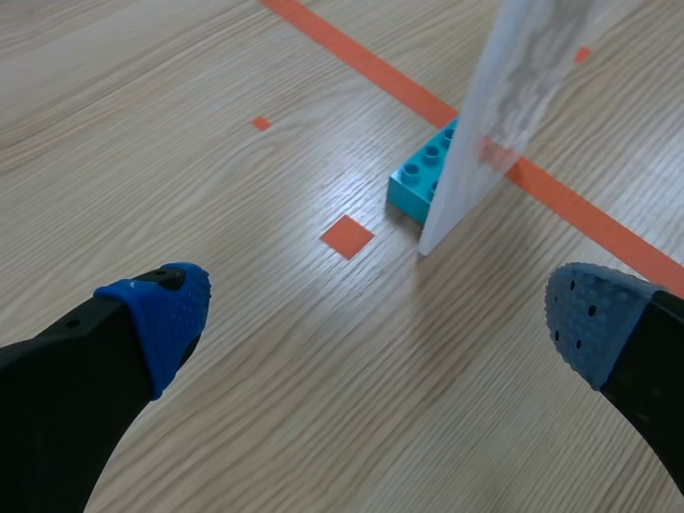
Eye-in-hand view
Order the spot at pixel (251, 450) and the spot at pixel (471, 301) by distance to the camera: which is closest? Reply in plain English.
Looks like the spot at pixel (251, 450).

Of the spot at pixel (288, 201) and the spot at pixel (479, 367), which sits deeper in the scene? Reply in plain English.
That's the spot at pixel (288, 201).

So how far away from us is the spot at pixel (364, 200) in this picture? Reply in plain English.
I'd say 22.2 centimetres.

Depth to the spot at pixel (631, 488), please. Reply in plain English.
That's 16.4 centimetres.

